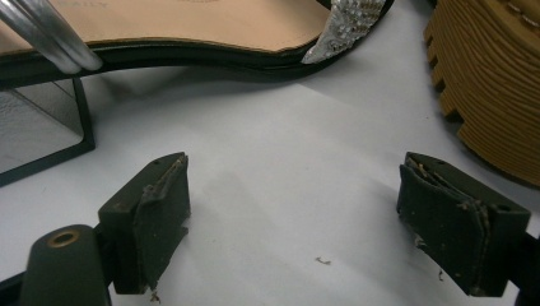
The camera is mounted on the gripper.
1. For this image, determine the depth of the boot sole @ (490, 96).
Approx. 9.6 cm.
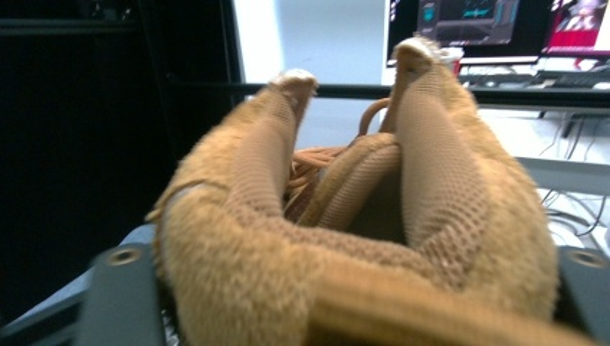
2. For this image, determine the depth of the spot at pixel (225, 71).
Approx. 122.2 cm.
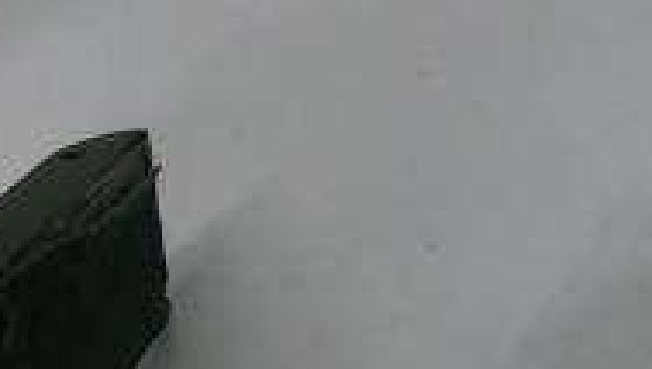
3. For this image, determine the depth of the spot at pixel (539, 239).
Approx. 10.4 cm.
